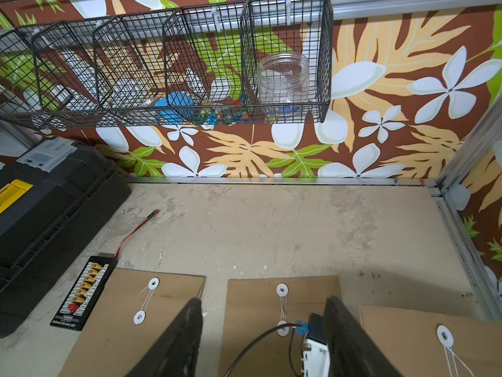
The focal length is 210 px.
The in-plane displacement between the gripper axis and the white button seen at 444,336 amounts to 24.7 cm right and 20.7 cm down.
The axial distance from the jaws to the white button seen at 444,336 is 11.2 cm.
